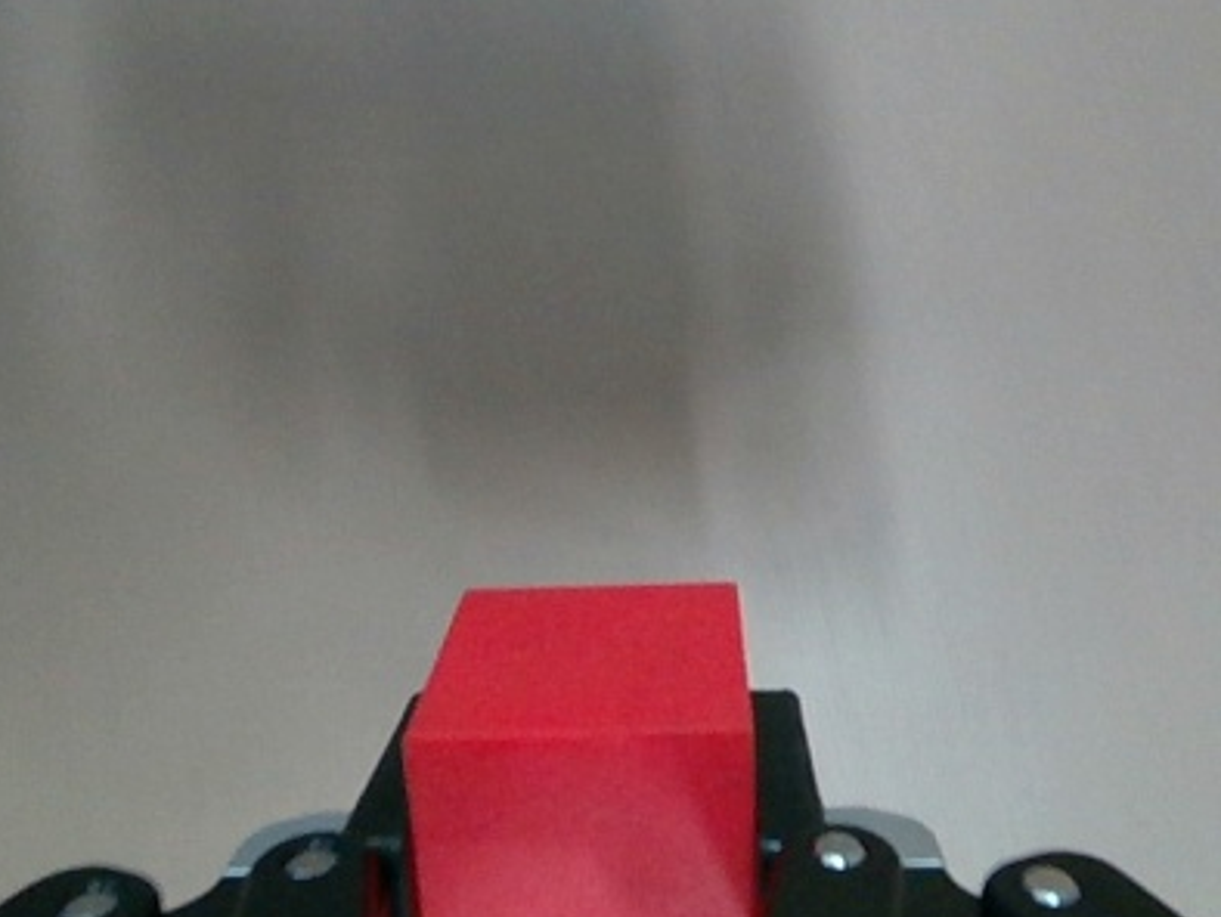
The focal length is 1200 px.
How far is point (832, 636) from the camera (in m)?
0.233
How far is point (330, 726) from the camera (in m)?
0.233
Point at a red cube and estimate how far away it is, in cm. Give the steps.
Position in the image: (587, 813)
Opposite edges: (411, 811), (755, 800)
Apparent span = sqrt((755 - 411)^2 + (811 - 800)^2) = 344 px
Actual span: about 3.5 cm
Depth = focal length * actual span / apparent span = 1200 * 3.5 / 344 = 12.2 cm
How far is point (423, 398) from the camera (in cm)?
23.2
